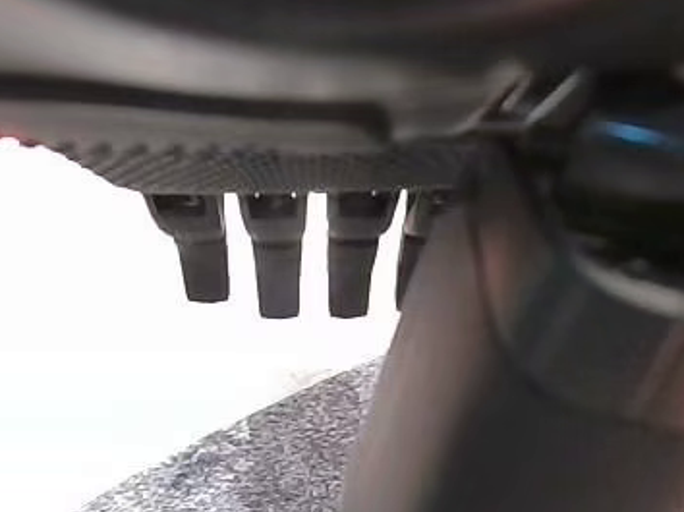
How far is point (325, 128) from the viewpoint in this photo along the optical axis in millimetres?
62

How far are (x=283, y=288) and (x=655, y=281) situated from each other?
5.83 inches

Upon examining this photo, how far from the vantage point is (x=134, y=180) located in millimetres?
93

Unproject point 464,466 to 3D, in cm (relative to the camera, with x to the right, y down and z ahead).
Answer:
(1.1, 1.8, 4.9)

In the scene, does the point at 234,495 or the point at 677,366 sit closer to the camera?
the point at 677,366

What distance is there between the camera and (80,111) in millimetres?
64

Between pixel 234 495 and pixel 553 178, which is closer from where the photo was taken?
pixel 553 178

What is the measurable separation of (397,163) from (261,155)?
0.016 m

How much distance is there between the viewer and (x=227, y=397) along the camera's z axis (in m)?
0.492

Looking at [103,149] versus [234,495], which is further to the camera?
[234,495]

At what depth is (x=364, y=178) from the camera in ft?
0.267

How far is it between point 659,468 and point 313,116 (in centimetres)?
4.4

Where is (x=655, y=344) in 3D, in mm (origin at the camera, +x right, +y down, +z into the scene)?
(24, 7, 45)

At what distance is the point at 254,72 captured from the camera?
0.058 metres

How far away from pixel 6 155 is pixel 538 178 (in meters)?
0.678

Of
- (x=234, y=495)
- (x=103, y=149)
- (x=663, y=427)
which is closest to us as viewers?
(x=663, y=427)

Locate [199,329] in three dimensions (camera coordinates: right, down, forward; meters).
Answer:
(-0.129, 0.068, 0.521)

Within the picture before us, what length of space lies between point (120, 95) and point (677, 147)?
5.2 centimetres

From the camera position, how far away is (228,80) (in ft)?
0.191

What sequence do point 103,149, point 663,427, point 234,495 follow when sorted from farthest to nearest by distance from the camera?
point 234,495, point 103,149, point 663,427

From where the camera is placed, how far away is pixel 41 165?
61.2 cm

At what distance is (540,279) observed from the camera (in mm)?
49
